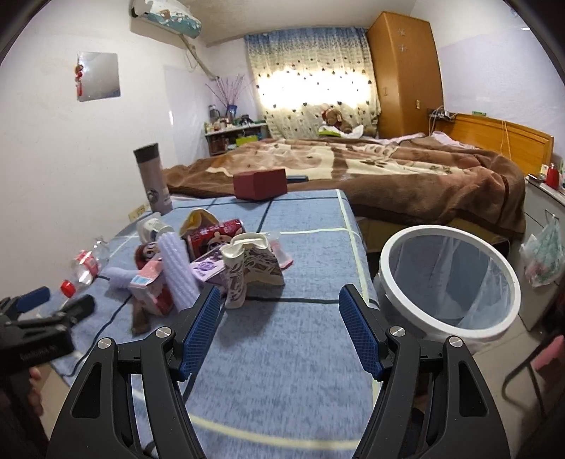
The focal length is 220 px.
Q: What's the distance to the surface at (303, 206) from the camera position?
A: roughly 45.9 cm
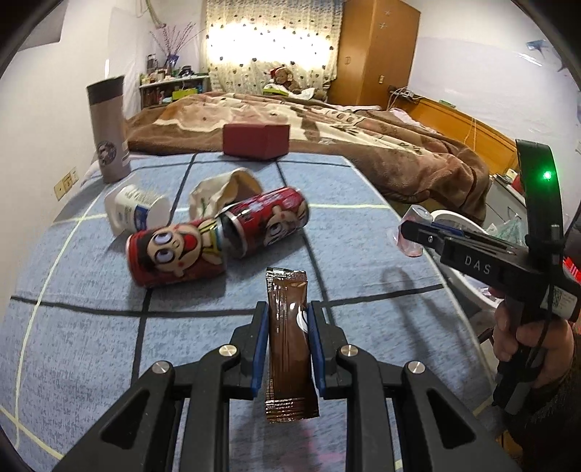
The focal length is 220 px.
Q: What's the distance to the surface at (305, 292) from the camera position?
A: roughly 12.6 cm
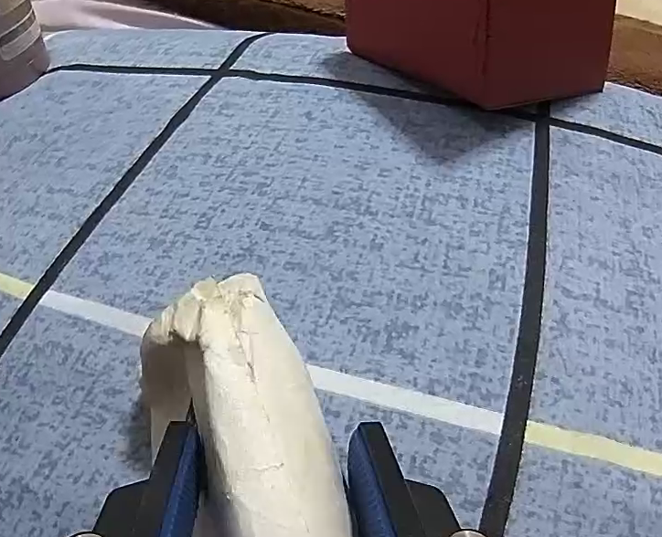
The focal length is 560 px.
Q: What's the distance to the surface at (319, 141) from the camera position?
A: roughly 22.9 cm
